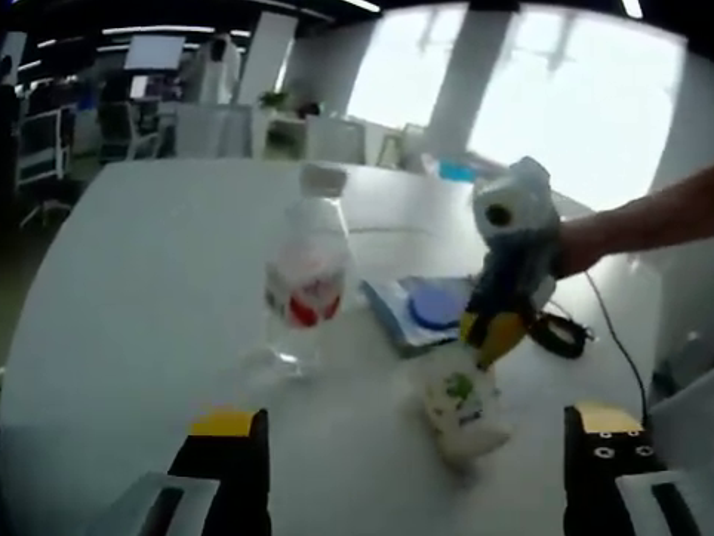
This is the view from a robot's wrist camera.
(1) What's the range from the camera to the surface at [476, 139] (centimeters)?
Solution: 271.7 cm
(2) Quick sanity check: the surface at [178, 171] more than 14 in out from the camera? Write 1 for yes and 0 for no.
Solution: 1
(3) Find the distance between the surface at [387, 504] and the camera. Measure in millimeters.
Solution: 172 mm
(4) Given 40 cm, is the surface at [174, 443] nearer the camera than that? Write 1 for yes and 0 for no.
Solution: 1
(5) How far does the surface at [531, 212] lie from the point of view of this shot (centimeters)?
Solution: 25.1 cm
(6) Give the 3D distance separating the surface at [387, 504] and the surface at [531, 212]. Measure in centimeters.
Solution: 27.0 cm
